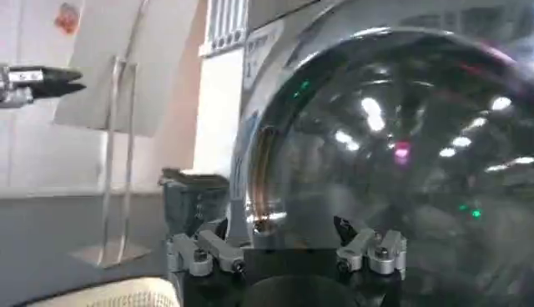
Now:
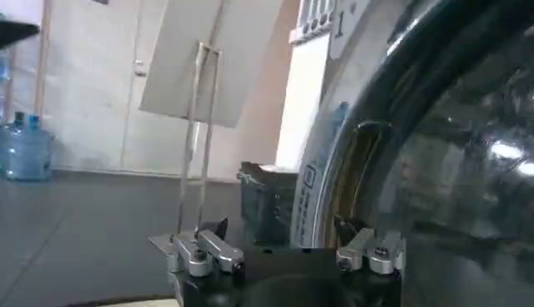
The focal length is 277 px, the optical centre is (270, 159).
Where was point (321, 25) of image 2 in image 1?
[228, 44]
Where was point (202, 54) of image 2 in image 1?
[119, 68]
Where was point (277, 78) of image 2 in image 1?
[187, 86]
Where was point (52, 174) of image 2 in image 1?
out of view
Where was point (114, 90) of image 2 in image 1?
out of view
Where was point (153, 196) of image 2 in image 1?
[60, 214]
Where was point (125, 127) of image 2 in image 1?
[10, 141]
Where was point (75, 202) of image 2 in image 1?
out of view
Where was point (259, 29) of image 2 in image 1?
[172, 46]
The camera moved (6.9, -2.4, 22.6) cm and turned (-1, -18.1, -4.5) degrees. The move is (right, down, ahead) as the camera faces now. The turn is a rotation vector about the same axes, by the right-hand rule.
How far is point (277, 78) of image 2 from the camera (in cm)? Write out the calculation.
Match in image 1: (187, 86)
Lens distortion: small
With the camera's turn undone = (187, 86) rotated by (1, 18.1, 4.5) degrees = (283, 81)
Parallax in x = 283 − 277 = 6 px, too small to triangulate
Estimated depth ≈ 333.6 cm
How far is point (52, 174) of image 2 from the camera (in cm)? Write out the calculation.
Match in image 1: out of view, so can't triangulate
Estimated depth ≈ 270.1 cm
